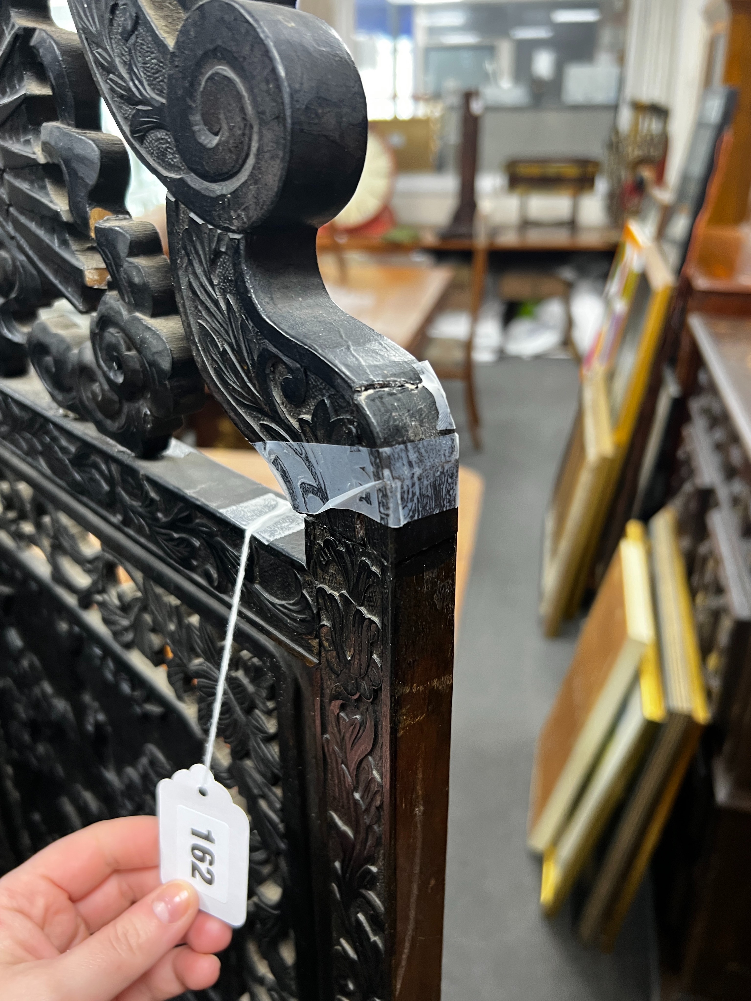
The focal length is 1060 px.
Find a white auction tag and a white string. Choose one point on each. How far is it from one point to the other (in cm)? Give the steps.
White auction tag: at (204, 841), depth ≈ 34.6 cm
White string: at (227, 649), depth ≈ 32.8 cm
Offset in the image plane ≈ 6.6 cm
Depth offset = 34.6 − 32.8 = 1.8 cm
Total distance = √(offset in the image plane² + depth offset²) = √(6.6² + 1.8²) = 6.8 cm
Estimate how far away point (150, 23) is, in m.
0.287
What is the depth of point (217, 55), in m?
0.273
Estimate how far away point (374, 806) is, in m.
0.314
